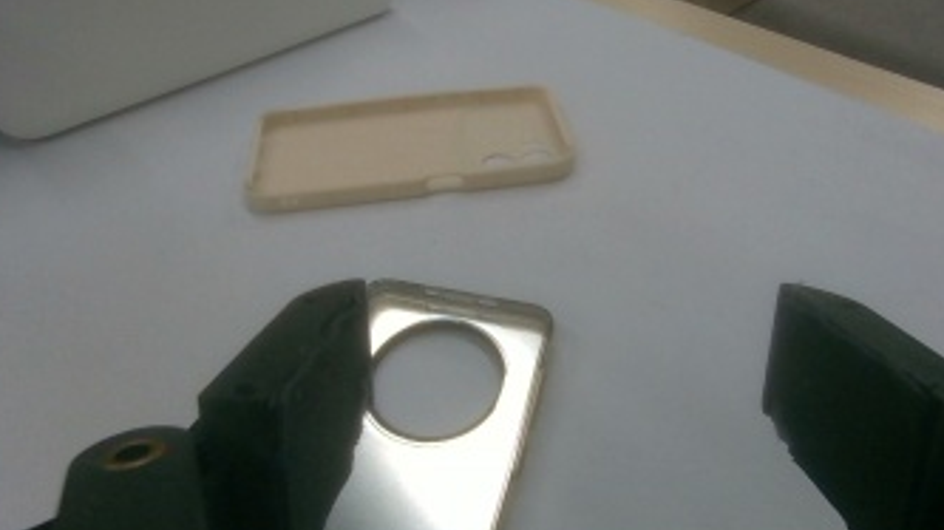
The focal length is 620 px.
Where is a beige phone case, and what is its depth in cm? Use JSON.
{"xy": [406, 151], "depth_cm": 33.1}
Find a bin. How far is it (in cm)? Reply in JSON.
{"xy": [151, 9], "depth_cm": 33.7}
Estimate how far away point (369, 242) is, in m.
0.285
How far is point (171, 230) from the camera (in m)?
0.290
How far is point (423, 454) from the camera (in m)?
0.210
